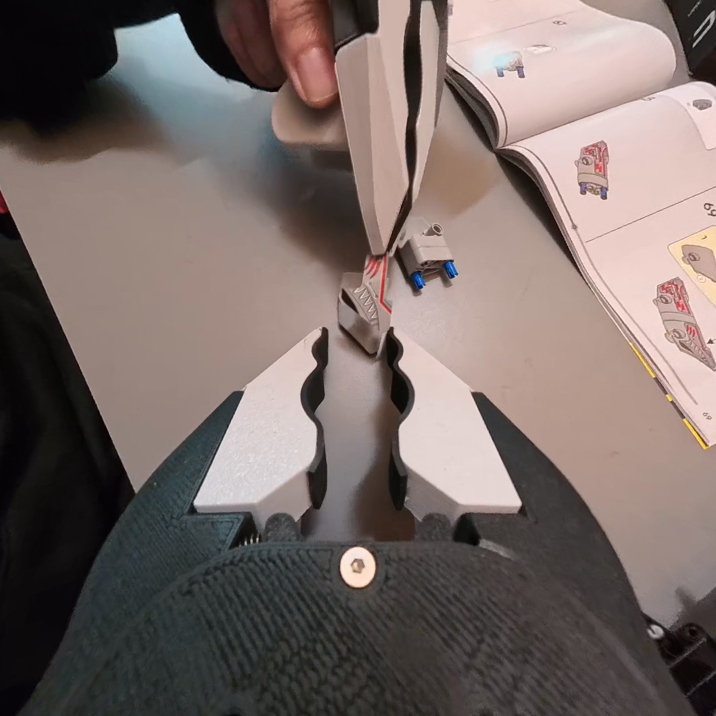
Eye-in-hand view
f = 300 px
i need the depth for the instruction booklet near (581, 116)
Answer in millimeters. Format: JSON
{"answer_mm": 192}
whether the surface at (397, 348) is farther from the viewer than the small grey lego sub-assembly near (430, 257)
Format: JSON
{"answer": false}
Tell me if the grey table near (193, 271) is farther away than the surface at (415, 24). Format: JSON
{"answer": true}
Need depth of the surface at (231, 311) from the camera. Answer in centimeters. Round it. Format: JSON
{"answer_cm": 16}
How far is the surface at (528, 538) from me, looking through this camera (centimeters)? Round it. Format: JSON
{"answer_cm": 6}
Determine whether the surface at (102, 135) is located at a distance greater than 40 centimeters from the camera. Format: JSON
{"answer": false}
